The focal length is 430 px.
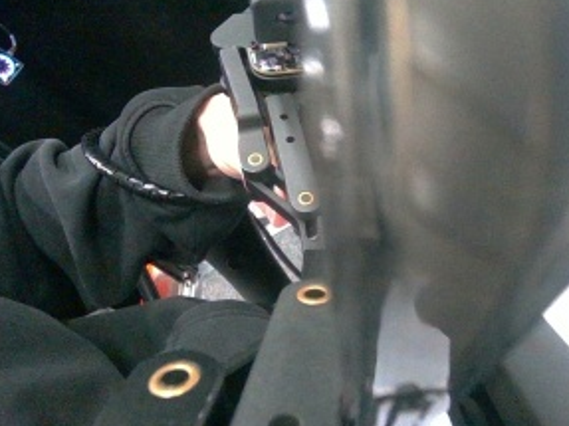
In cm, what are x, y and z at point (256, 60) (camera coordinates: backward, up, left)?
(-15.1, 5.3, 0.9)

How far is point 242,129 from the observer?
147mm

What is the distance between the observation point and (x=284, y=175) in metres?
0.137

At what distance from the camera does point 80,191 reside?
30.7 centimetres

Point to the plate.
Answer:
(470, 167)

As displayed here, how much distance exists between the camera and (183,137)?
253mm

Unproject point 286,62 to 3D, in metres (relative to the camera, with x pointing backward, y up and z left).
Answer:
(-0.151, 0.053, -0.001)

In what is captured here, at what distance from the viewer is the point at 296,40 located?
146mm

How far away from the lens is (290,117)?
147 millimetres

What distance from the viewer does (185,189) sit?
25.9cm

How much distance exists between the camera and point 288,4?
128 mm
